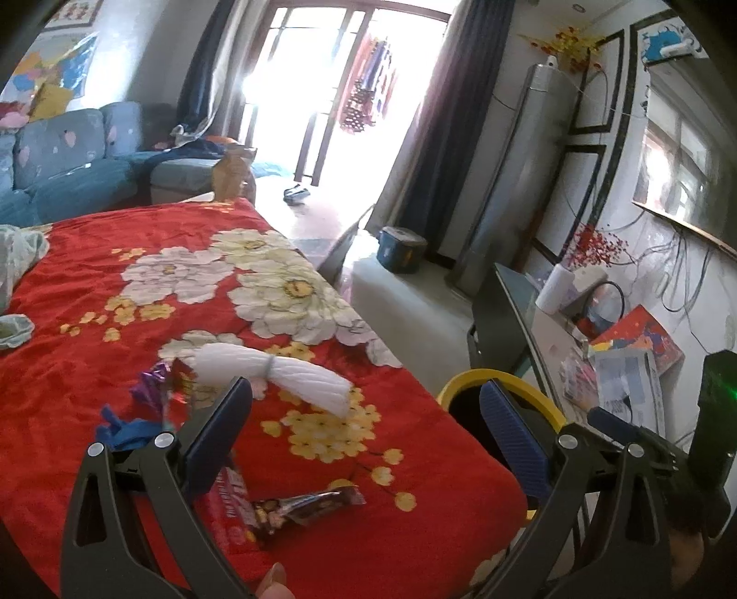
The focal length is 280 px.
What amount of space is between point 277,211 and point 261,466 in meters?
1.07

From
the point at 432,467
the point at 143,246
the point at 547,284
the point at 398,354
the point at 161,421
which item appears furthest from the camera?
the point at 398,354

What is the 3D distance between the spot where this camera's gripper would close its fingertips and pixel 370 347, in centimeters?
18.1

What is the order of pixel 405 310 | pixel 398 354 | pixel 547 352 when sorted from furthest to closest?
pixel 405 310
pixel 398 354
pixel 547 352

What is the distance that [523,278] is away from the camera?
1.25 metres

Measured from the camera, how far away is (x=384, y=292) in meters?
1.68

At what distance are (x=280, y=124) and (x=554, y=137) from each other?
2.30 meters

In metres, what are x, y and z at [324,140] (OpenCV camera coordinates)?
(-0.372, -1.421, 2.173)

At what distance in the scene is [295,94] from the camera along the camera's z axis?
2.02 metres

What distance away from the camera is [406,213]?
2.03 metres

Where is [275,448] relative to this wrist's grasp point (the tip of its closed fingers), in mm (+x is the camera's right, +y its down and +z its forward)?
(-69, 75, 55)

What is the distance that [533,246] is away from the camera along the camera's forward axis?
5.548ft

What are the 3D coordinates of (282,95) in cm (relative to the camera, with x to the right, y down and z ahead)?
(-78.4, -192.2, 202.9)

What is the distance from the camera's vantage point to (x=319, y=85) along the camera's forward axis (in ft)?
6.24

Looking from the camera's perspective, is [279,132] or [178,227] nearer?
[178,227]

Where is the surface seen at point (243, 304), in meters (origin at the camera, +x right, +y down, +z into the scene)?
(-0.143, 0.003, 0.309)

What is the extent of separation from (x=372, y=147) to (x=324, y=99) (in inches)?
30.50

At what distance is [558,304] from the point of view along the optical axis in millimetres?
968

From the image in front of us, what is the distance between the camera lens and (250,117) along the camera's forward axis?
6.952 feet

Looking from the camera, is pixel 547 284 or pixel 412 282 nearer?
pixel 547 284

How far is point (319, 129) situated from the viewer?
2142 millimetres

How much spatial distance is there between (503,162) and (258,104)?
2216 millimetres

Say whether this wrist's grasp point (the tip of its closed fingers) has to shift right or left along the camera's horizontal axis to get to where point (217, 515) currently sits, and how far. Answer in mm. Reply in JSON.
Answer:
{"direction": "left", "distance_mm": 84}

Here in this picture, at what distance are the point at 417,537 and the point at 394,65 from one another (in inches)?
124.19

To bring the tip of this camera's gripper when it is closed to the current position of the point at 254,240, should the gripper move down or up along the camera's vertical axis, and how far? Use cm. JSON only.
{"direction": "up", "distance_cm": 14.3}

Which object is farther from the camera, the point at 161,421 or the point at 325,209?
the point at 325,209

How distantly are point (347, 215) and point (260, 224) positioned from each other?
2.798 ft
